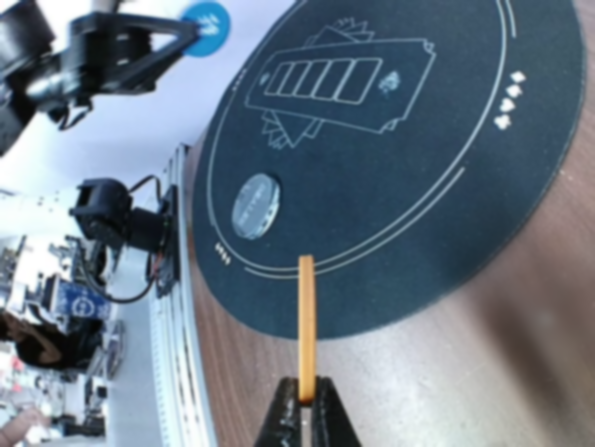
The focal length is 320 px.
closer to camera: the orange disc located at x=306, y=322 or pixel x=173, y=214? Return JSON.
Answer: {"estimate": "orange disc located at x=306, y=322"}
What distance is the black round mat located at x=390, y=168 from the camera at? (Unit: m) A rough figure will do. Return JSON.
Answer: {"estimate_m": 0.19}
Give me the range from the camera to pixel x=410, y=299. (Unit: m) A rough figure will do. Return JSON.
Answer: {"estimate_m": 0.16}
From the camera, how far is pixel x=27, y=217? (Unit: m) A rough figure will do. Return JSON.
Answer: {"estimate_m": 0.34}
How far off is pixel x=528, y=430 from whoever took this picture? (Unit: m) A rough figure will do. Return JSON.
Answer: {"estimate_m": 0.09}
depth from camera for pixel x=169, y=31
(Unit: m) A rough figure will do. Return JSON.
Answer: {"estimate_m": 0.19}
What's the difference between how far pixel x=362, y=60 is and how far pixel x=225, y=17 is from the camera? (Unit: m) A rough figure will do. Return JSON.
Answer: {"estimate_m": 0.05}
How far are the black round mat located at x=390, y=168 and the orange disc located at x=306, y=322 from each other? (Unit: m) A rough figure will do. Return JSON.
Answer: {"estimate_m": 0.13}
